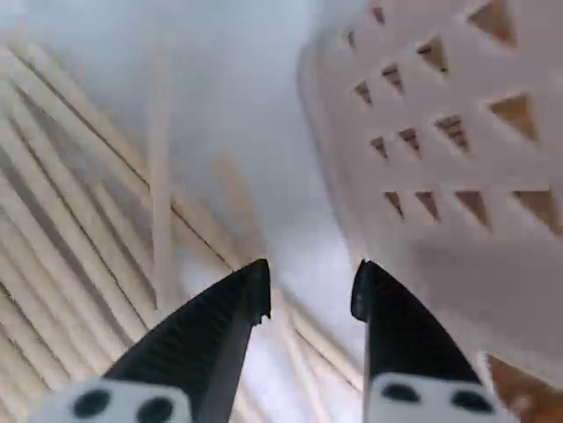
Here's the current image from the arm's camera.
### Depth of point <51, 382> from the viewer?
123 mm

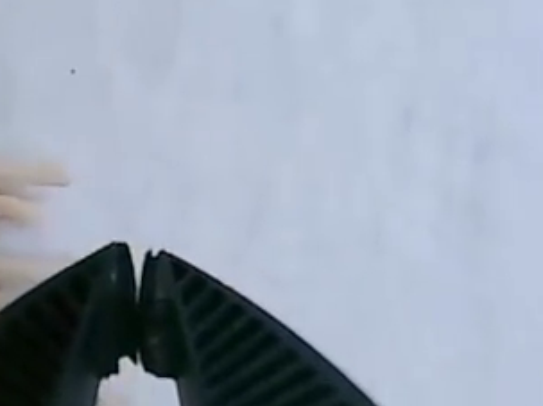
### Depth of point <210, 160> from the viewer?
189 mm

